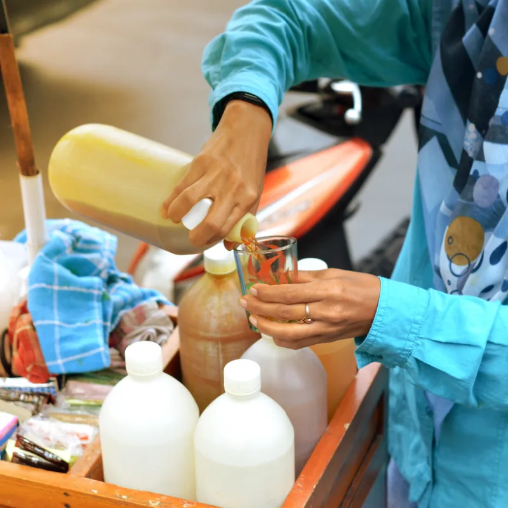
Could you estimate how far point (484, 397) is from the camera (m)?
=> 1.058
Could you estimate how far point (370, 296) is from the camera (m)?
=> 1.034
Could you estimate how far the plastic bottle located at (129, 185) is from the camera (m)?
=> 1.144
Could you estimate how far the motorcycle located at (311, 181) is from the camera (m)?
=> 2.442
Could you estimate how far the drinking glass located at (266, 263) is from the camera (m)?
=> 1.053
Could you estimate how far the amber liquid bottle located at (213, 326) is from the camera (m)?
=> 1.150
